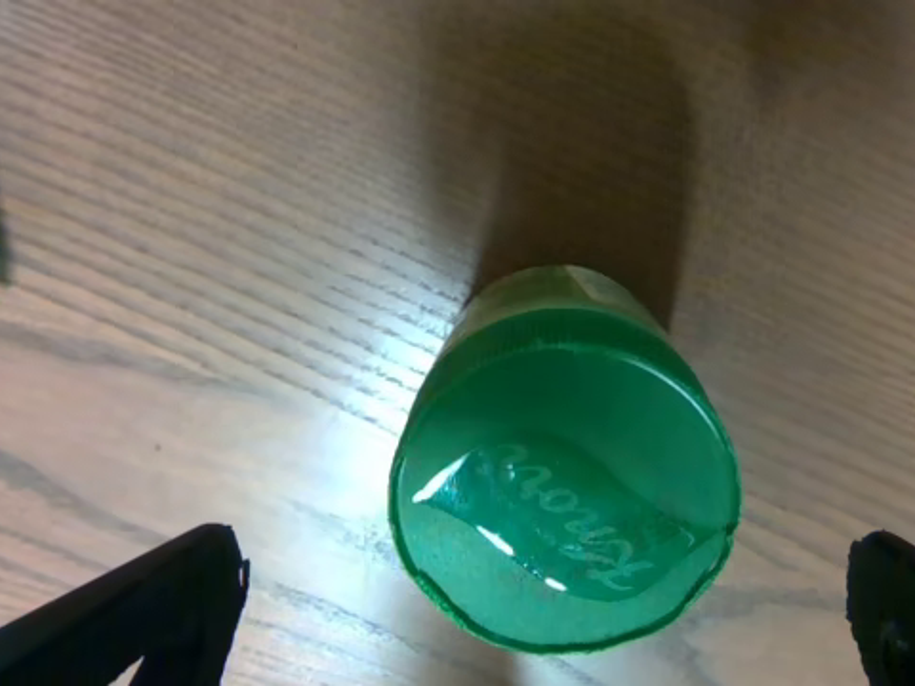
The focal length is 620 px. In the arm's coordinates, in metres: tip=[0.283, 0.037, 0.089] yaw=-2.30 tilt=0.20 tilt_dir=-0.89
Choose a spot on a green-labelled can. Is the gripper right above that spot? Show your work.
Green-labelled can: pixel (567, 492)
Where the gripper would land: (539, 507)
Error right in the picture ≈ 0.005 m
Error up in the picture ≈ 0.002 m
Picture right, in the arm's axes = (cos(yaw), sin(yaw)) = (cos(-2.30), sin(-2.30)) = (-0.666, -0.746)
Picture up, in the arm's axes = (-sin(yaw), cos(yaw)) = (0.746, -0.666)
Move = error right × picture right + error up × picture up = 0.005 × (-0.666, -0.746) + 0.002 × (0.746, -0.666) = (-0.002, -0.005) m
Target = tip + move = (0.283, 0.037) + (-0.002, -0.005) = (0.281, 0.032) m
Length of the move = √((-0.002)² + (-0.005)²) = 0.005 m
Lined up (within 0.02 m)? 0.005 < 0.02, so yes
